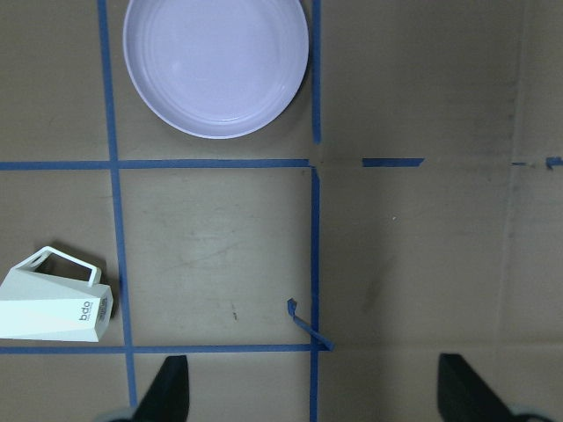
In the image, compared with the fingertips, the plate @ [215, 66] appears higher.
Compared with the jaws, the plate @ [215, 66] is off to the left.
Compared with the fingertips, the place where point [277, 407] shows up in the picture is lower.
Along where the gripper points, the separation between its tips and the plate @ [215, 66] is 0.323 m.
